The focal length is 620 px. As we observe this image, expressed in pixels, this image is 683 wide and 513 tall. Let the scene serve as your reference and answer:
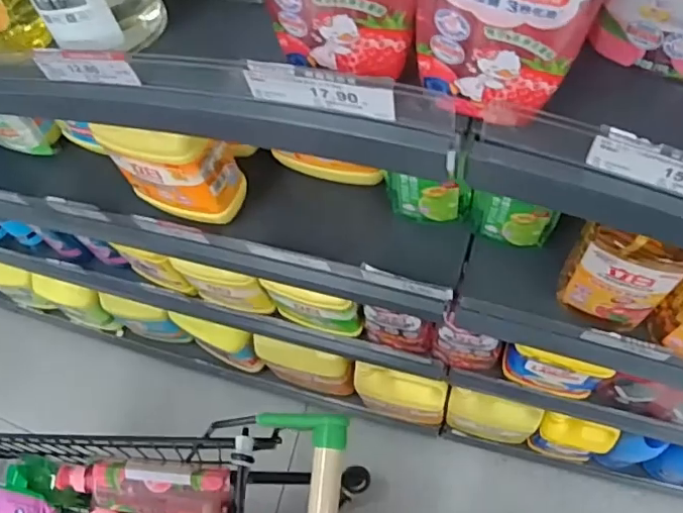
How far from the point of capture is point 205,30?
0.47m

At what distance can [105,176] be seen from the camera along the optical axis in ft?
2.58

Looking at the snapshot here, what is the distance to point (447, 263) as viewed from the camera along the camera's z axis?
0.70 meters

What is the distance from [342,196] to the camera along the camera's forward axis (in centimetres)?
74.0
